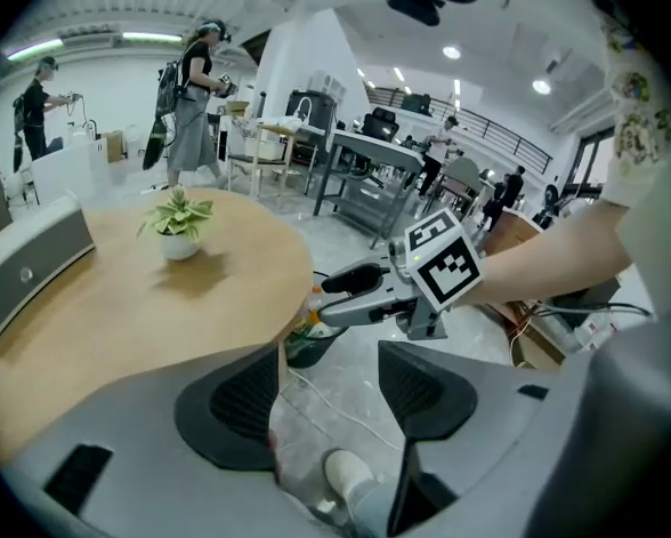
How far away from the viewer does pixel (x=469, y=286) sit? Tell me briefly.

Pixel (x=469, y=286) sits about 147 mm away.

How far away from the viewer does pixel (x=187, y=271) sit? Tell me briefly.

Pixel (x=187, y=271) sits about 177 mm away.

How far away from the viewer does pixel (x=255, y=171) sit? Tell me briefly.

Pixel (x=255, y=171) sits about 1041 mm away.

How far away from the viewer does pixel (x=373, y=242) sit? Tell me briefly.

Pixel (x=373, y=242) sits about 1396 mm away.

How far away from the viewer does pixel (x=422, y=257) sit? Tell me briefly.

Pixel (x=422, y=257) sits about 142 mm away.

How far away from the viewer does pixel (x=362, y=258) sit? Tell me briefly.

Pixel (x=362, y=258) sits about 1253 mm away.

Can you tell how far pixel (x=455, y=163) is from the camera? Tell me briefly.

Depth: 1479 mm.

